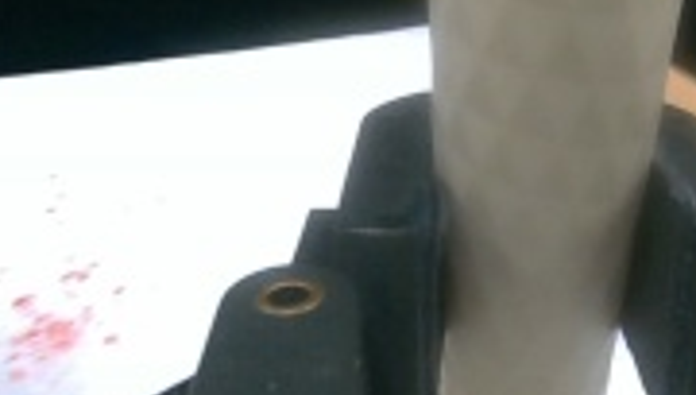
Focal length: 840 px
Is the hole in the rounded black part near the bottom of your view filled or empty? It looks empty
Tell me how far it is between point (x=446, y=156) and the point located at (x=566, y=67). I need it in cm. The estimated distance from the point located at (x=566, y=67) to point (x=446, y=156) is 1.8 cm.
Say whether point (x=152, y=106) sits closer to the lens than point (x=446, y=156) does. No
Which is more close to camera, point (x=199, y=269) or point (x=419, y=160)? Between point (x=199, y=269) and point (x=419, y=160), the one closer to the camera is point (x=419, y=160).
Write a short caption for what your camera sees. A pale beige-grey, faintly patterned object stands between black gripper parts, with a bright white surface spotted with red behind.
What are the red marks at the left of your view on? A bright white surface
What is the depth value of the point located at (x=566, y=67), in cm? The camera is separated from the point located at (x=566, y=67) by 7.1 cm.
